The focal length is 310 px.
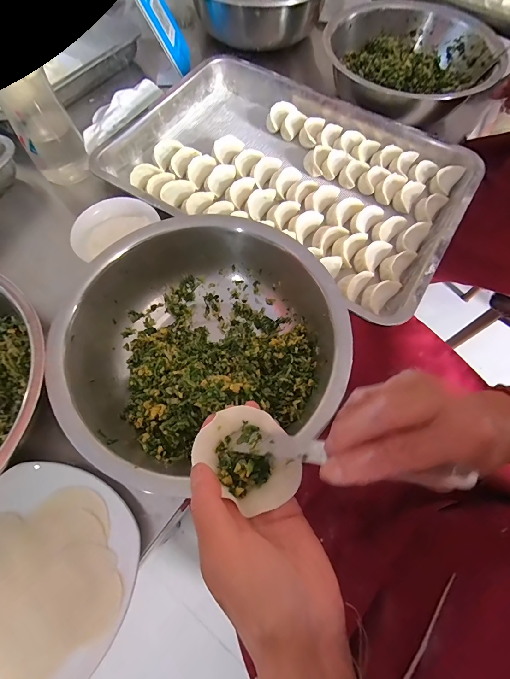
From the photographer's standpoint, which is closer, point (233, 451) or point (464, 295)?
point (233, 451)

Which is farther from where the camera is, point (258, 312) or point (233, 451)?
point (258, 312)

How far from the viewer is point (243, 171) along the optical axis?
480 mm

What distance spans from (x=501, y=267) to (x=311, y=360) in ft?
1.586

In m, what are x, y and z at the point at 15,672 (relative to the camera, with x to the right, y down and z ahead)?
(-0.199, 0.277, 0.259)

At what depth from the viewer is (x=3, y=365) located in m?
0.335

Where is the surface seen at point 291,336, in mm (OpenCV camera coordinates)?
(41, -3, 353)

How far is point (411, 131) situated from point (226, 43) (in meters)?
0.437

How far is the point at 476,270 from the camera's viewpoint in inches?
24.13

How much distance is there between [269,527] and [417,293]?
294 mm

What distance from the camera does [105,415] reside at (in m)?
0.307

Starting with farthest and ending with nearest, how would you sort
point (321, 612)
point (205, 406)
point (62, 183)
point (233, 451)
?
1. point (62, 183)
2. point (205, 406)
3. point (233, 451)
4. point (321, 612)

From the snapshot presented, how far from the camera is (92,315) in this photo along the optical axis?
1.093 ft

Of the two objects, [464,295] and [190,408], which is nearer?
[190,408]

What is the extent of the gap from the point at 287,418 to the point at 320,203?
32.1cm

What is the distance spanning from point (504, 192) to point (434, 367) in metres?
0.384

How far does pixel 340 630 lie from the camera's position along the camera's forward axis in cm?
16.5

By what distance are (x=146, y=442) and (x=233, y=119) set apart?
54.6 cm

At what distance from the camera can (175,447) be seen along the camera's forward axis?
305mm

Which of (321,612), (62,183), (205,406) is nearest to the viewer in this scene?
(321,612)

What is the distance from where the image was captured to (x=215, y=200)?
460mm

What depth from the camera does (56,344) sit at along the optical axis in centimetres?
29.8

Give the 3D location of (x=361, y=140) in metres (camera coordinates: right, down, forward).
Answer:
(0.171, -0.322, 0.502)
